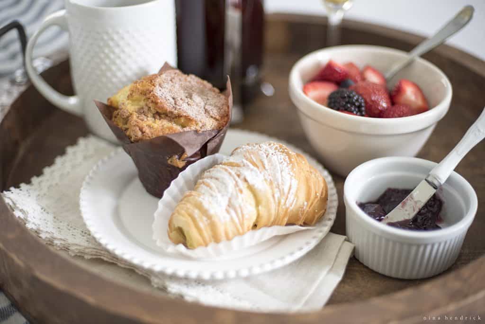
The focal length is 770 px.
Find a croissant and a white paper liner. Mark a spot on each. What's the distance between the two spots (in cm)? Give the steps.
Croissant: pixel (249, 195), depth ~ 59.0 cm
White paper liner: pixel (213, 247), depth ~ 58.1 cm
Offset across the image ~ 4.7 cm
Depth offset = 59.0 - 58.1 = 0.9 cm
Total distance = sqrt(offset across the image**2 + depth offset**2) = sqrt(4.7**2 + 0.9**2) = 4.8 cm
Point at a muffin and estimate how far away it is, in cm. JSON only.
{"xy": [167, 123], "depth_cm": 63.1}
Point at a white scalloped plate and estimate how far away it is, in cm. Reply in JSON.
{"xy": [136, 218], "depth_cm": 64.3}
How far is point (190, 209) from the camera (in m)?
0.58
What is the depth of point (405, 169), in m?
0.64
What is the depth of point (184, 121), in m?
0.63
